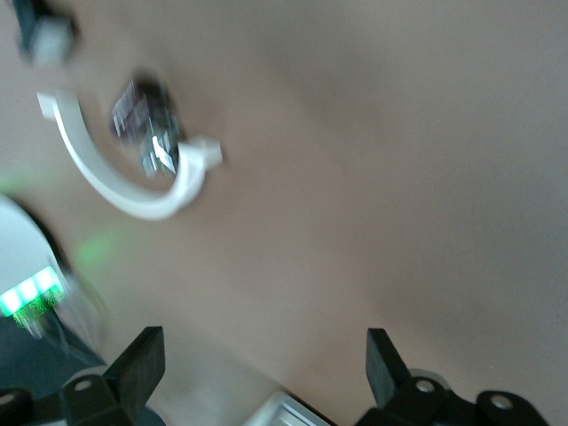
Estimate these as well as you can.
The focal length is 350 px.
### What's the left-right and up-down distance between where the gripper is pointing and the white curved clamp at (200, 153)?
I'd say 0.061 m to the left and 0.104 m up.

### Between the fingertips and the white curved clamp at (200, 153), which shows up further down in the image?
In the image, the fingertips appear further down.

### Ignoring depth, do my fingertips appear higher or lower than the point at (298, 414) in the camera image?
In the camera image, the fingertips appear higher than the point at (298, 414).

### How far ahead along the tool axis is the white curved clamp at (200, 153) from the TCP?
The white curved clamp at (200, 153): 0.128 m.

